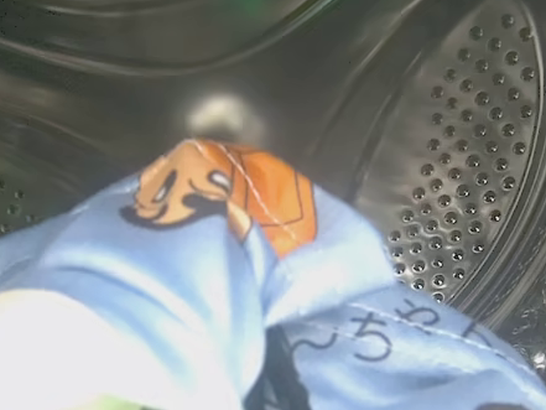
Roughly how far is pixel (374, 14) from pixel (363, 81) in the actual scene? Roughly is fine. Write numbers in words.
four centimetres
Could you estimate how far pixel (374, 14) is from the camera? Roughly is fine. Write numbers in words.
thirty-nine centimetres
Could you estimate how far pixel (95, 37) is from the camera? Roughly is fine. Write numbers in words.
thirty-seven centimetres
